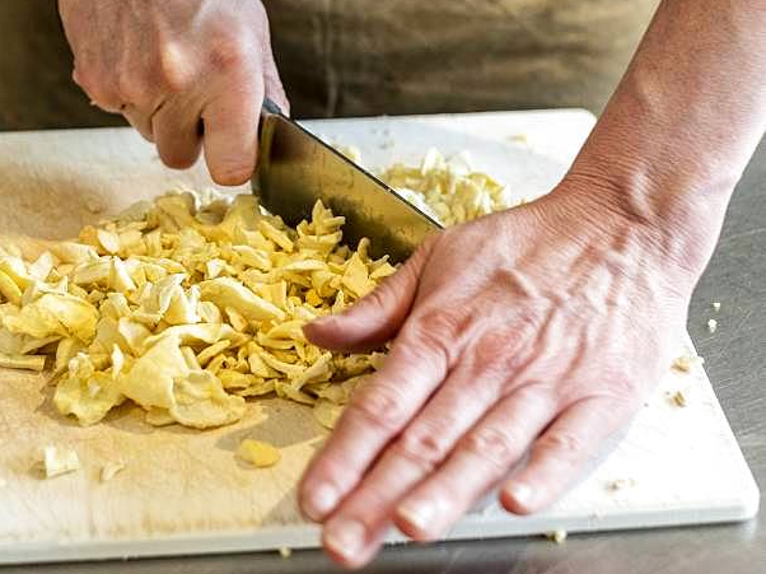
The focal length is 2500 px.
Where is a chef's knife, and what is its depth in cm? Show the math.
Pixel: (335, 187)
Edges: (258, 141), (420, 243)
Size in pixels = sqrt((420 - 258)**2 + (243 - 141)**2) = 191 px
Physical size ~ 9.5 cm
Distance from the camera = focal length * physical size / size in pixels = 2500 * 9.5 / 191 = 124.3 cm
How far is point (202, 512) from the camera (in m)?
1.07
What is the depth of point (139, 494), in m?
1.08
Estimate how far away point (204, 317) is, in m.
1.17
